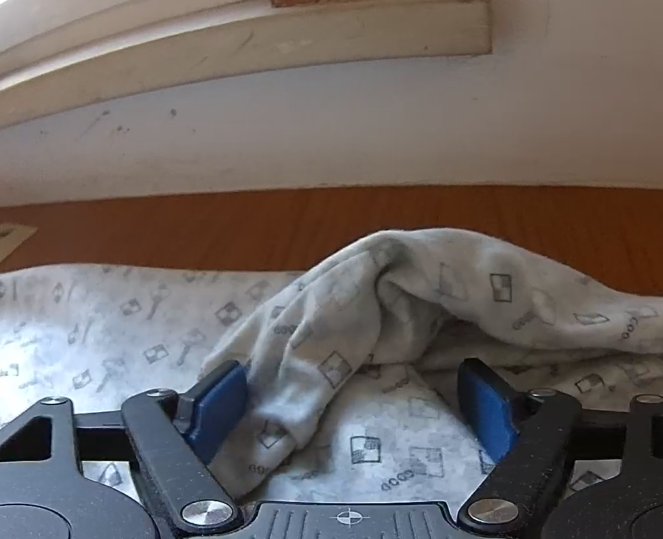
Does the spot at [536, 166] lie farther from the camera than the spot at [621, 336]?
Yes.
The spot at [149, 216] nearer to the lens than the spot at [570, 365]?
No.
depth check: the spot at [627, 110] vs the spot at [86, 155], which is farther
spot at [86, 155]
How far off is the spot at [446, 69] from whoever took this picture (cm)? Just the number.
22.6
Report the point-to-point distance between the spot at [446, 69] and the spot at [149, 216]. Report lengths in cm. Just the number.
20.7
